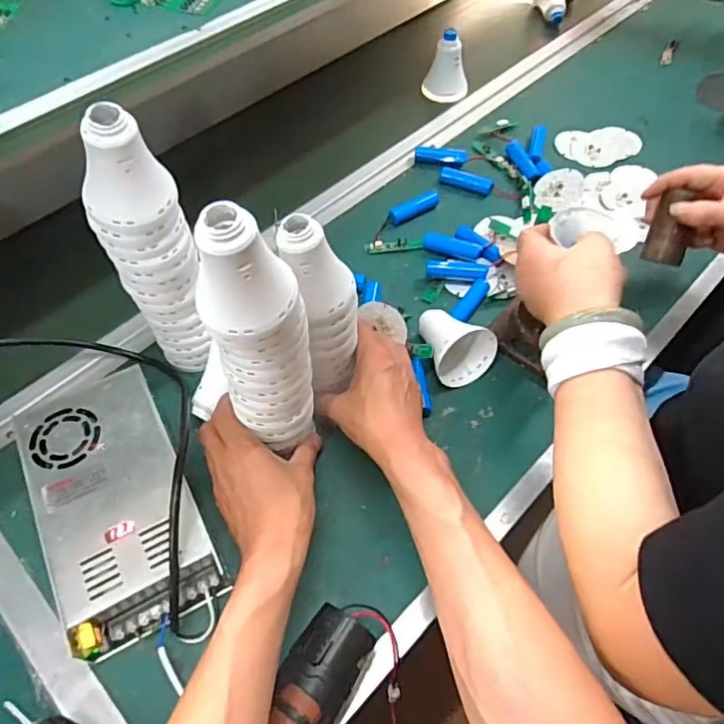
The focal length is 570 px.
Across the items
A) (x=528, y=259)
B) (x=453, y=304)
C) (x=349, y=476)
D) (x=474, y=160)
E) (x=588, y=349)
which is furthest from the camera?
(x=474, y=160)

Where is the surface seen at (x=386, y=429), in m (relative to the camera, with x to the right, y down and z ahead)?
(0.019, 0.053, 0.443)

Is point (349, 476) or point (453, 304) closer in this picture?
point (349, 476)

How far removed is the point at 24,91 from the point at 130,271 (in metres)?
0.608

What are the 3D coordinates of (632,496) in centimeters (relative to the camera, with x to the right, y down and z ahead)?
(17.1, 8.5, 35.7)

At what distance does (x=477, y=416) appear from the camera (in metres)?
0.551

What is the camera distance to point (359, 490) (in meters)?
0.506

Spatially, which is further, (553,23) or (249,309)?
(553,23)

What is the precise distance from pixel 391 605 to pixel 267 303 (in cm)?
27.0

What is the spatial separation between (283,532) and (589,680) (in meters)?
0.217

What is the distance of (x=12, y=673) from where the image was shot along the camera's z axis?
426mm

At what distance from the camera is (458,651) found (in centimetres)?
36.8

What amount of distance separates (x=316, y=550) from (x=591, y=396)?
255 mm

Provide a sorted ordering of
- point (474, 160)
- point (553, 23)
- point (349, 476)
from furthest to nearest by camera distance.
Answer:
point (553, 23) → point (474, 160) → point (349, 476)

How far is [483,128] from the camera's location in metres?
0.779

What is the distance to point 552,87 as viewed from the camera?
828 mm

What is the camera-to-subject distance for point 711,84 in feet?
2.704

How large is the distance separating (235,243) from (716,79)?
85.9 centimetres

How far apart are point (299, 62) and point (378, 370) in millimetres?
562

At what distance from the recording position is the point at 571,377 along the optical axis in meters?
0.412

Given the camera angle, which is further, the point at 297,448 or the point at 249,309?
the point at 297,448

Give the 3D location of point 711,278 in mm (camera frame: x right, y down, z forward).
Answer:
(392, -93, 633)

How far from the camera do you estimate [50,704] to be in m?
0.417
